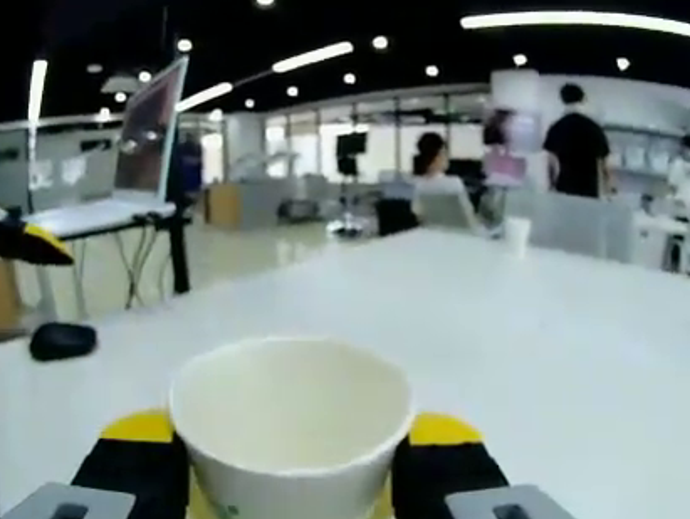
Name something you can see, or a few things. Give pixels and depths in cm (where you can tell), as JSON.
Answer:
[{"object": "paper cups", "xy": [291, 469]}, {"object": "laptop", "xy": [136, 158], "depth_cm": 58.3}, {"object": "dark mouse", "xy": [62, 340], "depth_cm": 32.3}]

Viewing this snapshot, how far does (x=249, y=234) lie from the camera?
18.862 ft

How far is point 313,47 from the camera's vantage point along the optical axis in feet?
15.795

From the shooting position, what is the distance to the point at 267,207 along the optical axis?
6.170 metres

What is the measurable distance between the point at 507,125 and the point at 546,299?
10.262 feet

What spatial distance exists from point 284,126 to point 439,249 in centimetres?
612.3

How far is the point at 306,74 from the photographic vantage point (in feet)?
20.331

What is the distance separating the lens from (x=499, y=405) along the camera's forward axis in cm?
30.8

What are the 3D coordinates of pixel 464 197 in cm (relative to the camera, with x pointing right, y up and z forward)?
(85.1, 42.9, 241.1)

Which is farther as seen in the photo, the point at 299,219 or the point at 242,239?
the point at 299,219

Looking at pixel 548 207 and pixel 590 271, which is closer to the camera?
pixel 590 271

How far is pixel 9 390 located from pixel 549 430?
55.3 cm

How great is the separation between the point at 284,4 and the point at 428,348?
423.4 centimetres

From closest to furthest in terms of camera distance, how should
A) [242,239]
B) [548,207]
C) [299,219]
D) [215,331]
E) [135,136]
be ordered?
1. [215,331]
2. [135,136]
3. [548,207]
4. [242,239]
5. [299,219]

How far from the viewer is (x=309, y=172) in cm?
668.1

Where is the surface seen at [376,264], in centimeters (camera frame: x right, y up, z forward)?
(7.2, -1.1, 80.3)

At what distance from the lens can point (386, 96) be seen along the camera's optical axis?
6506mm

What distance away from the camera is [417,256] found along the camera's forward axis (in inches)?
35.06
